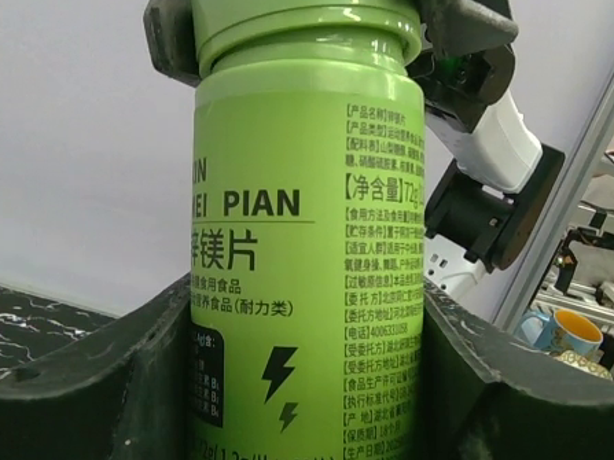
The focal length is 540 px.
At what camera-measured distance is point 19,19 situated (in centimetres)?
70.0

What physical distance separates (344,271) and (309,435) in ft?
0.10

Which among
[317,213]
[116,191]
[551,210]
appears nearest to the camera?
[317,213]

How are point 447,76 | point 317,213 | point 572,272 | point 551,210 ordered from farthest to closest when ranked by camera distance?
point 572,272 > point 551,210 > point 447,76 > point 317,213

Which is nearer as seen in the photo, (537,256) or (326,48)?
(326,48)

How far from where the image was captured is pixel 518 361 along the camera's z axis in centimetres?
8.2

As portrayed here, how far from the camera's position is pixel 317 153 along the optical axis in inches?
3.77

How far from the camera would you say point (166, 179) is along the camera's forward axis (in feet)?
2.55

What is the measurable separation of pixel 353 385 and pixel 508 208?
18.05 inches

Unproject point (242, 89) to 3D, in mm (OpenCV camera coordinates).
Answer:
(-12, -26, 99)

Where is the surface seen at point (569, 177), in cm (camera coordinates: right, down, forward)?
(35.7, -7.1, 72.0)

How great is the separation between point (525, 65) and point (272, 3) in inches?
26.20

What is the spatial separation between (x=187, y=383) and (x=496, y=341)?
0.05 meters

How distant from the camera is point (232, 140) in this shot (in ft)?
0.33

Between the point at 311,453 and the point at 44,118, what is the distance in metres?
0.78

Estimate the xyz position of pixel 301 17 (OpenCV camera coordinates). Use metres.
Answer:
(-0.001, -0.040, 0.099)

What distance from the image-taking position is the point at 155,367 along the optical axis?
0.276ft

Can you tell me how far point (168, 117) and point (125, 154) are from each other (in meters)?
0.09

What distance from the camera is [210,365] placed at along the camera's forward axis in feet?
0.27

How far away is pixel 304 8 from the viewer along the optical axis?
0.324ft

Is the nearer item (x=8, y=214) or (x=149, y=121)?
(x=149, y=121)

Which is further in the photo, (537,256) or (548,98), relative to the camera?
(537,256)

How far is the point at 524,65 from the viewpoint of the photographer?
0.68 meters
